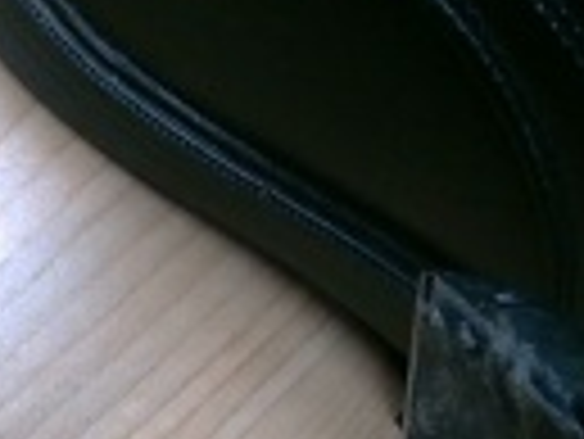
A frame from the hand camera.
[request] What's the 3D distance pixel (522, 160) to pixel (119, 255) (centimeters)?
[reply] 6.4 cm
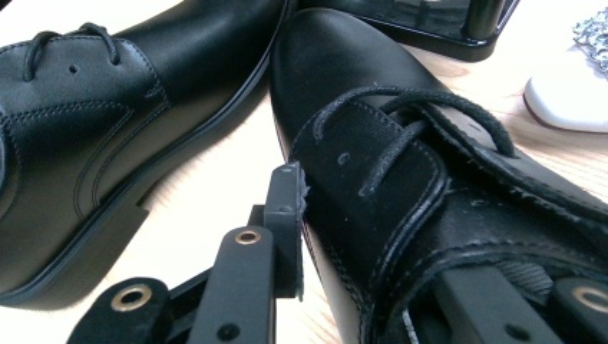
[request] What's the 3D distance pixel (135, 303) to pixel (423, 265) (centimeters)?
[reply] 5.5 cm
